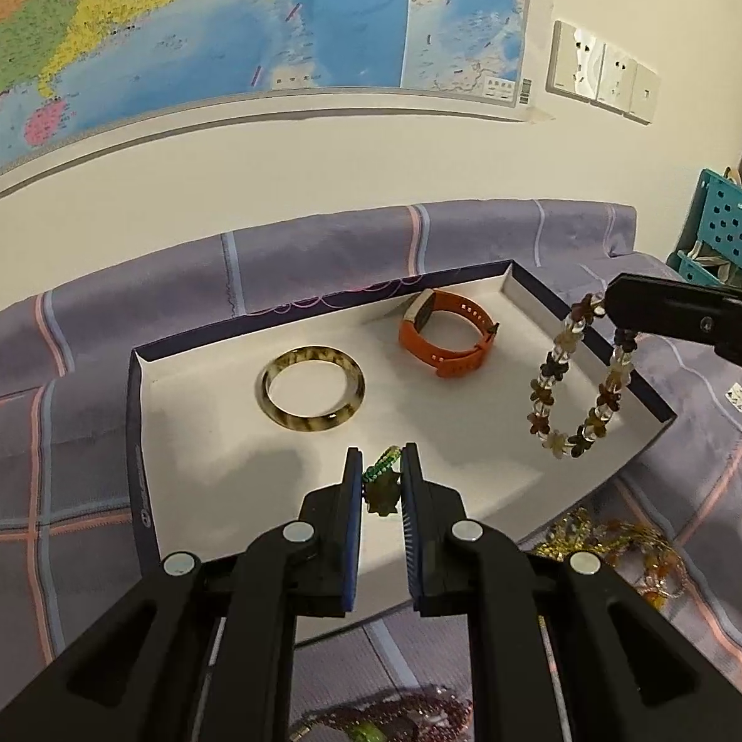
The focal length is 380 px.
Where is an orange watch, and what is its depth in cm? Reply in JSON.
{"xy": [451, 364], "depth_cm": 23.7}
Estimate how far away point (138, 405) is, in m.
0.19
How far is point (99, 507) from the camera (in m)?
0.16
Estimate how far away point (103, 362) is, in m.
0.23
